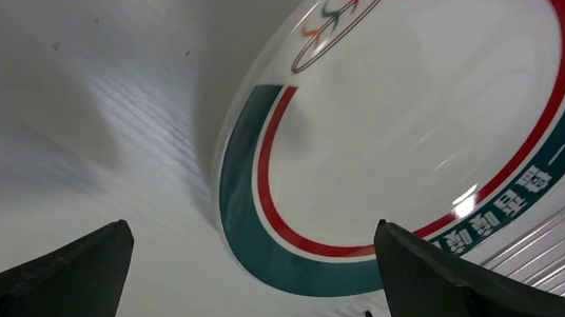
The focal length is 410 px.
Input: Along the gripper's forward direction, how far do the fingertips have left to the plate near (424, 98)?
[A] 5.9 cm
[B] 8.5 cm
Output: A
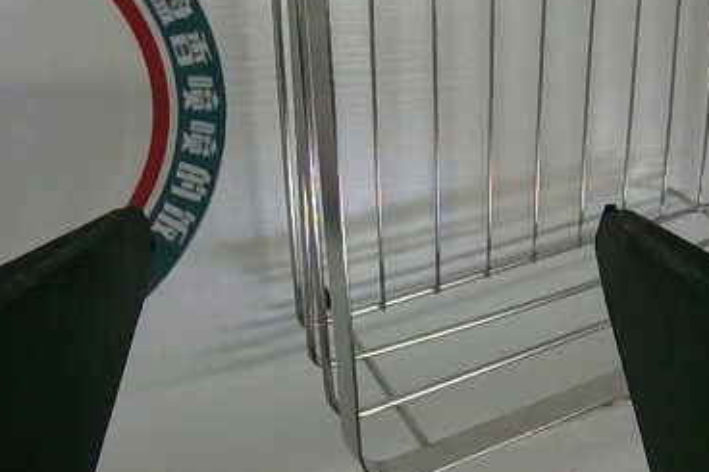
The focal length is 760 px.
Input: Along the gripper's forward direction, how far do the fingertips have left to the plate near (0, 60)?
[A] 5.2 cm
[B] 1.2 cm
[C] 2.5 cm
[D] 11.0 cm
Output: D
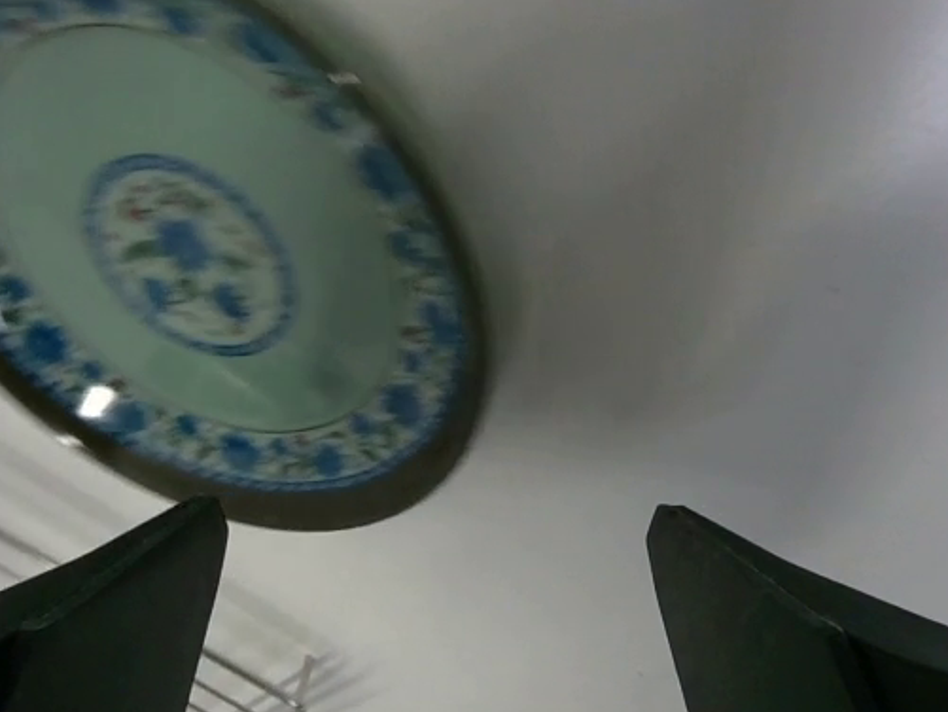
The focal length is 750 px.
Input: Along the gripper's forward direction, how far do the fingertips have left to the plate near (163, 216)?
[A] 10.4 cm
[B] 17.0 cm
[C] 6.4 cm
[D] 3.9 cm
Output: C
